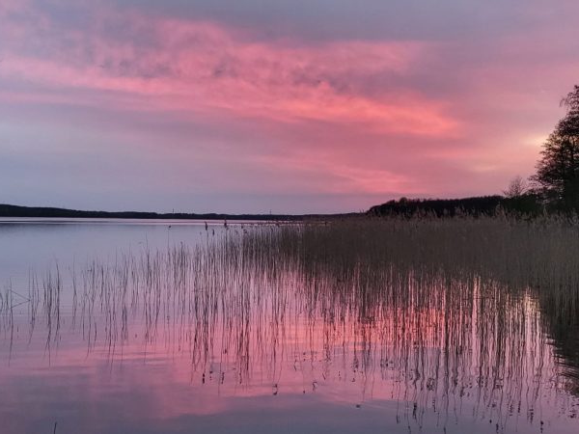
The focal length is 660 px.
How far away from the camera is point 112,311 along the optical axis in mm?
10429

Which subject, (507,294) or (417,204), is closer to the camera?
(507,294)

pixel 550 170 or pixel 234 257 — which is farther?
pixel 550 170

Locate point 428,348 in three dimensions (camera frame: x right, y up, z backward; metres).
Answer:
(1.59, -1.50, -7.57)

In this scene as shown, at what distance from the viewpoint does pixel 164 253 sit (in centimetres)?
2351

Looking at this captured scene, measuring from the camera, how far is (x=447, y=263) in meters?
13.6

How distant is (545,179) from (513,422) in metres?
41.6

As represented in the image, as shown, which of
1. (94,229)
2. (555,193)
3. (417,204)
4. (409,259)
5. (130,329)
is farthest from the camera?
(94,229)

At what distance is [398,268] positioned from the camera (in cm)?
1365

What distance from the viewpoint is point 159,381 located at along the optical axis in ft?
20.6

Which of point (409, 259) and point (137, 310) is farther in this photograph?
point (409, 259)

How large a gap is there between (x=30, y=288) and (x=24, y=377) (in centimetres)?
737

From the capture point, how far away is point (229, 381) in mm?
6285

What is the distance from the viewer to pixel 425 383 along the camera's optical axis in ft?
20.4

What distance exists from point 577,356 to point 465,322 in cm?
155

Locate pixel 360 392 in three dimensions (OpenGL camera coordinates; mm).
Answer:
(636, -1579, -5961)

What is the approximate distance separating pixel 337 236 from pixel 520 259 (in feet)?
18.6

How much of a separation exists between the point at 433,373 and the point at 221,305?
5.26 metres

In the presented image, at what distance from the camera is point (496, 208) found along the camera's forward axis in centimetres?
1767

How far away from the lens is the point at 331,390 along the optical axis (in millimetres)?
6008

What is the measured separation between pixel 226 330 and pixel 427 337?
8.60 feet

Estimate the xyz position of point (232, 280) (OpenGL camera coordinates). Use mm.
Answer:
(-1246, -1367, -14209)

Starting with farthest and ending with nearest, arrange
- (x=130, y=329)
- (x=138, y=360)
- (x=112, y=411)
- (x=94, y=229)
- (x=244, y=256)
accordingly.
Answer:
(x=94, y=229), (x=244, y=256), (x=130, y=329), (x=138, y=360), (x=112, y=411)
